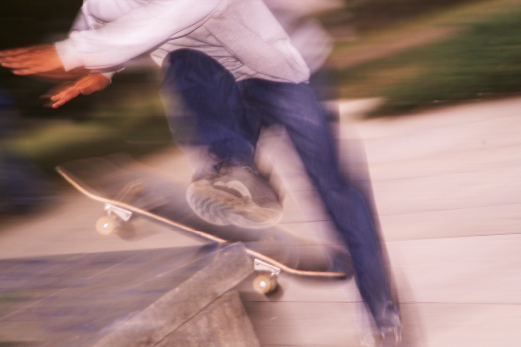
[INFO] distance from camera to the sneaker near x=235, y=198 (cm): 179.0
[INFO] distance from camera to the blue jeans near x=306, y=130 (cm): 180.0
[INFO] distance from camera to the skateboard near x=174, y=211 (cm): 209.3
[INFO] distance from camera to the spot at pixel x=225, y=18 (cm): 167.2
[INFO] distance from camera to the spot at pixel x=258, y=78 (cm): 182.8
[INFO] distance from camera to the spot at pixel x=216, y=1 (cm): 161.4
